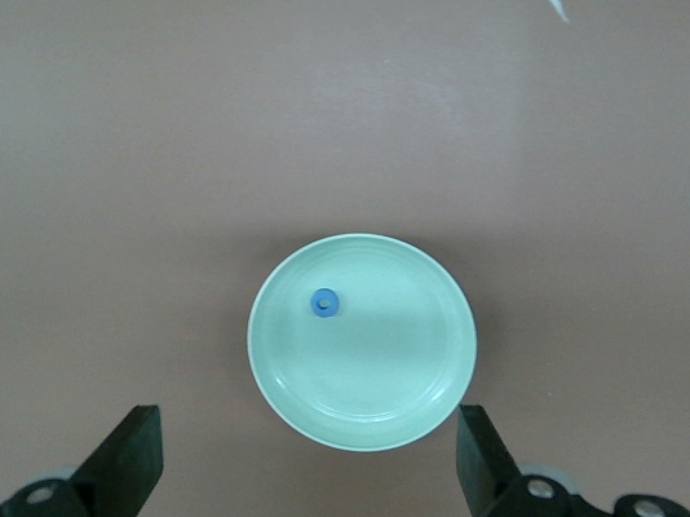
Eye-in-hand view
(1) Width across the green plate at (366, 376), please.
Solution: Roughly 0.197 metres.
